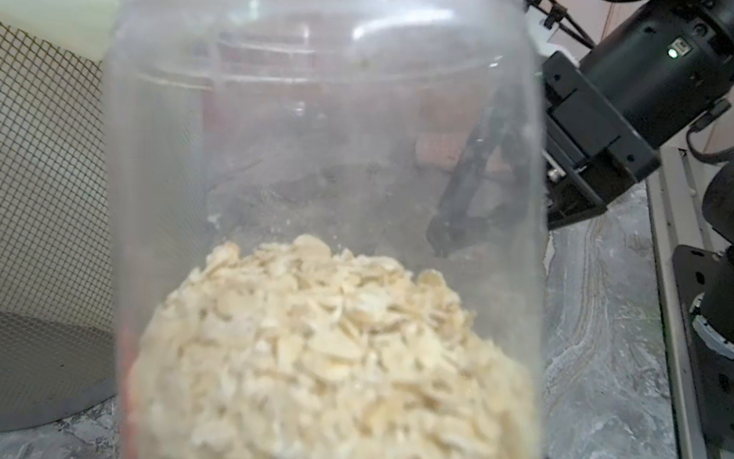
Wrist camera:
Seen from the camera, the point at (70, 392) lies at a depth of 32.0 cm.
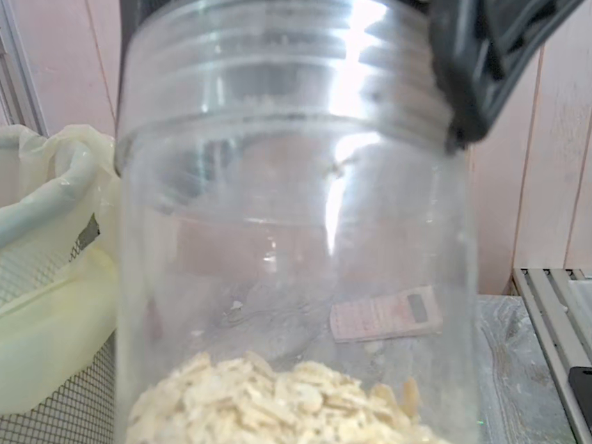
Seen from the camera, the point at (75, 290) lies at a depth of 20.2 cm.
